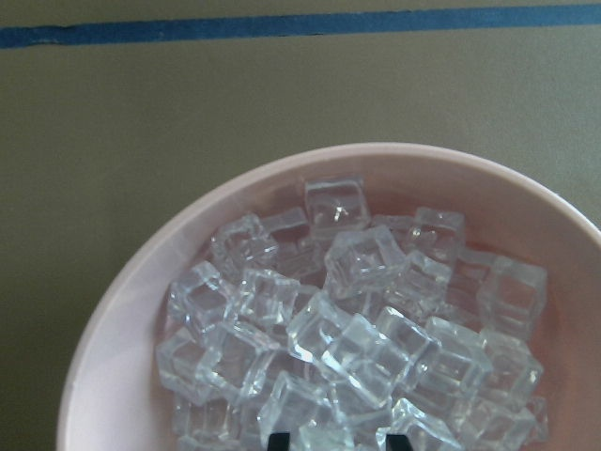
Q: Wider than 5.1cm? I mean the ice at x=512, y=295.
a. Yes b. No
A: b. No
